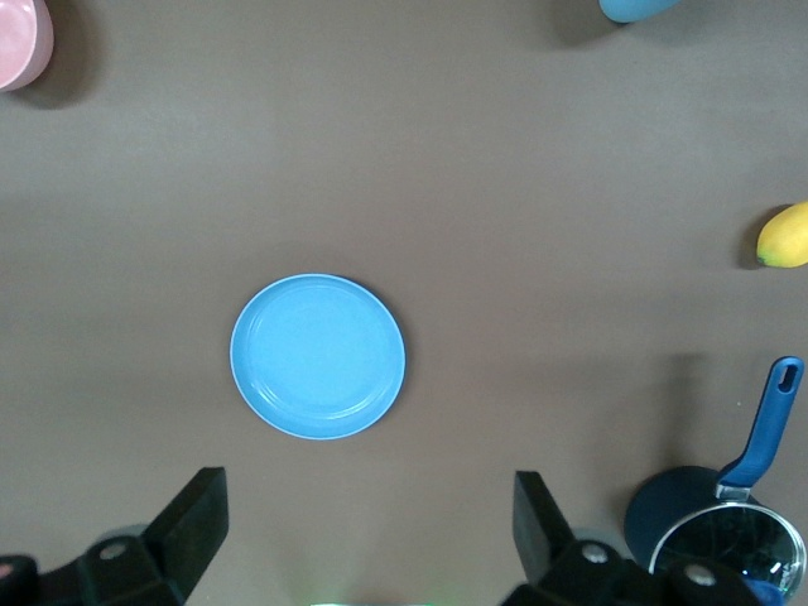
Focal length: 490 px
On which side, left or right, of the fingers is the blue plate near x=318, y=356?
Left.
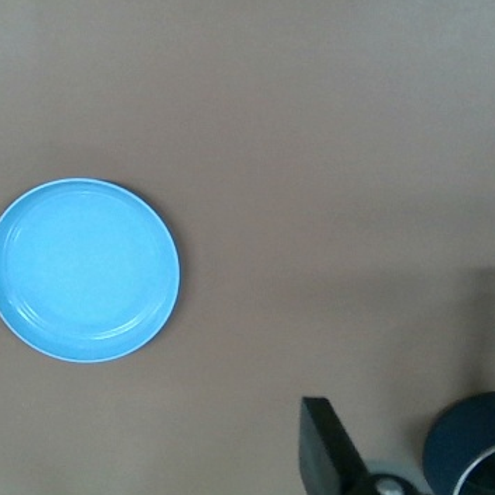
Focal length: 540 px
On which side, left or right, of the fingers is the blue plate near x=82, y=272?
Left.
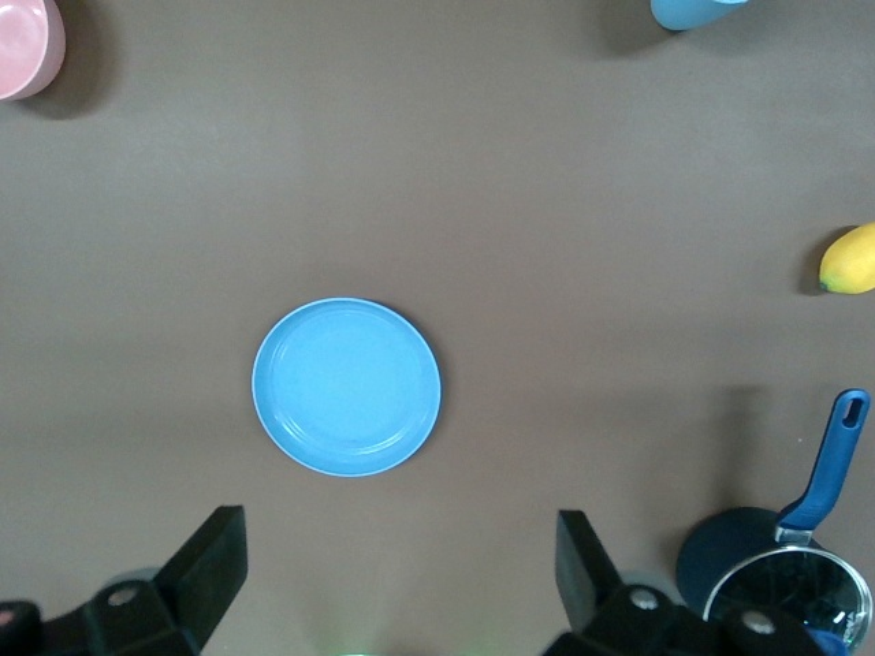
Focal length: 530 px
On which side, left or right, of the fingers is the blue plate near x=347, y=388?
Left.
